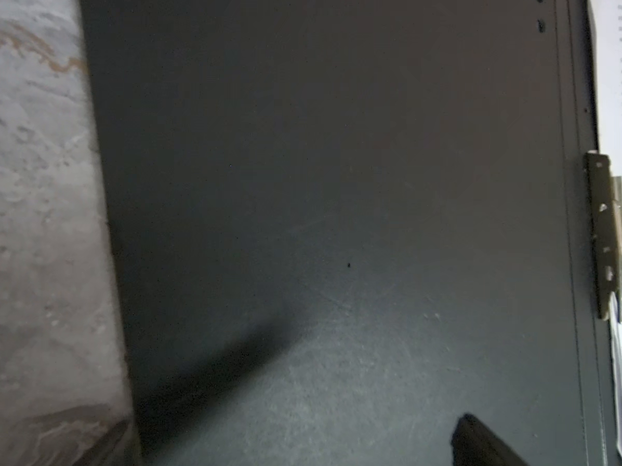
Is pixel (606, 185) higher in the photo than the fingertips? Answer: yes
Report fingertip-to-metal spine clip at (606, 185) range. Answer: 0.249 meters
